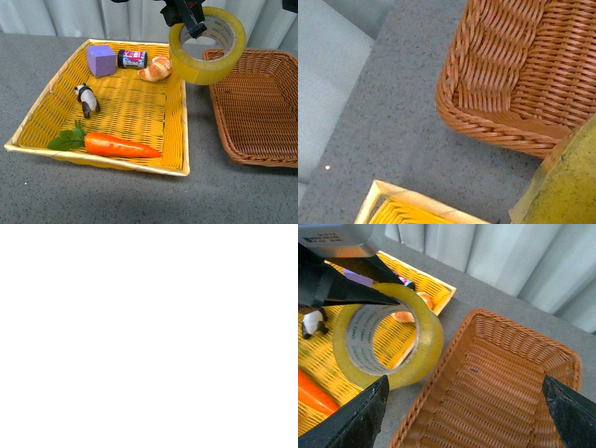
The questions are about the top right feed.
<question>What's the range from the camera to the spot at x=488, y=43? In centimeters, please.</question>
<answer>35</answer>
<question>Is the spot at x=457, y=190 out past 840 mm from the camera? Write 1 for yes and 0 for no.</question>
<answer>0</answer>
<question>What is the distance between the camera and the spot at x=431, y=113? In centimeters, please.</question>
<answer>42</answer>
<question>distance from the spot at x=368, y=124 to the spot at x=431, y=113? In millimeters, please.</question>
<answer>74</answer>
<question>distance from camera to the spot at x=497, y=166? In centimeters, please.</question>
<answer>36</answer>
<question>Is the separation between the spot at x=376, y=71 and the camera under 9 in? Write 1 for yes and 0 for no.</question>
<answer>0</answer>
